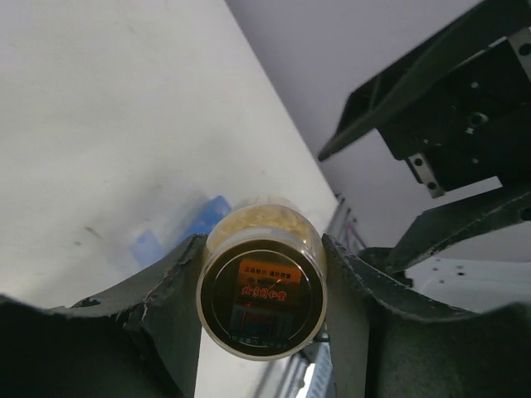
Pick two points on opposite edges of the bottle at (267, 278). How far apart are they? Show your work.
True span ≈ 3.9 cm
Edges: (199, 278), (324, 278)
Span in the image = 324 − 199 = 125 px
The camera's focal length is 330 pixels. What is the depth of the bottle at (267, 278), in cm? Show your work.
Distance = focal length × true span ÷ span in the image = 330 × 3.9 ÷ 125 = 10.3 cm
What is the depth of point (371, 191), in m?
0.731
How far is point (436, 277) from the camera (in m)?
0.409
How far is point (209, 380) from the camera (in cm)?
31.6
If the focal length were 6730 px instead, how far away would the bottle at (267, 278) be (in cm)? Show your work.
Distance = focal length × true span ÷ span in the image = 6730 × 3.9 ÷ 125 = 210.0 cm
